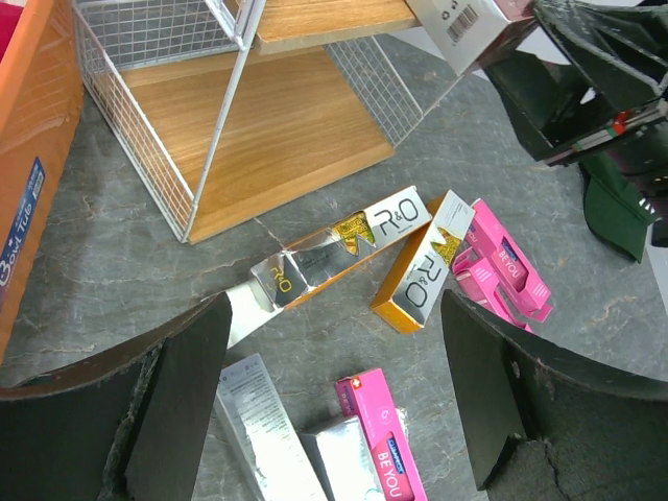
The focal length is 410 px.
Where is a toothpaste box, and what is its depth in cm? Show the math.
Pixel: (248, 409)
Edges: (236, 452), (291, 426)
Apparent size = sqrt((291 - 236)**2 + (452 - 426)**2) = 61 px
Real size ~ 4.6 cm
Depth = focal length * real size / apparent size = 410 * 4.6 / 61 = 30.9 cm
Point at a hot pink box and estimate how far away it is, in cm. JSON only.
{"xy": [365, 397], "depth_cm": 37.4}
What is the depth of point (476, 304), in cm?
13.0
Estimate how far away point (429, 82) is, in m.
0.642
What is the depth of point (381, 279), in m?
0.468
